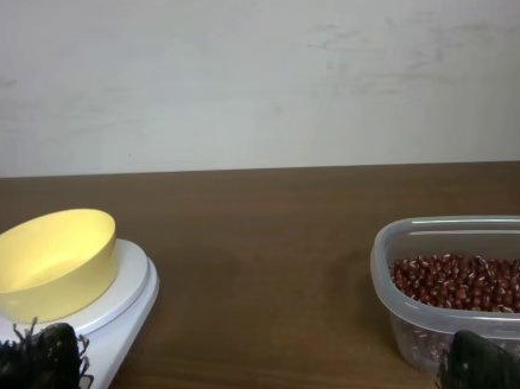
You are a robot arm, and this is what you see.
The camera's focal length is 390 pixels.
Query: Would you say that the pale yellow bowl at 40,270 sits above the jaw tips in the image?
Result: yes
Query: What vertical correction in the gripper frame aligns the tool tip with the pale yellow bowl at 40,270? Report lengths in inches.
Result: down: 5.4 in
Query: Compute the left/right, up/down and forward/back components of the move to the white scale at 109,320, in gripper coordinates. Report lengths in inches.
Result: left: 5.1 in, then down: 5.8 in, then forward: 6.9 in
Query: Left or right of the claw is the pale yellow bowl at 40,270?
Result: left
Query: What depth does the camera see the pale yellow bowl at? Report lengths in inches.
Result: 14.4 in
